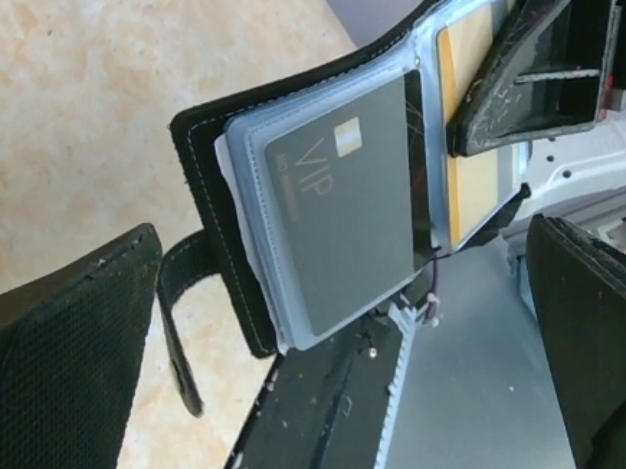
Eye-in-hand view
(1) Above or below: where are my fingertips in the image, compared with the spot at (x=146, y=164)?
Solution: Below.
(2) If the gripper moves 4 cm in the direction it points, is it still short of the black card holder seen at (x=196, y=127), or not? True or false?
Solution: False.
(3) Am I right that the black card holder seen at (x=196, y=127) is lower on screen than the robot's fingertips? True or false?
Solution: False.
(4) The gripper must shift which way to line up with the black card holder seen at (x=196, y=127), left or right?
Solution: Left.
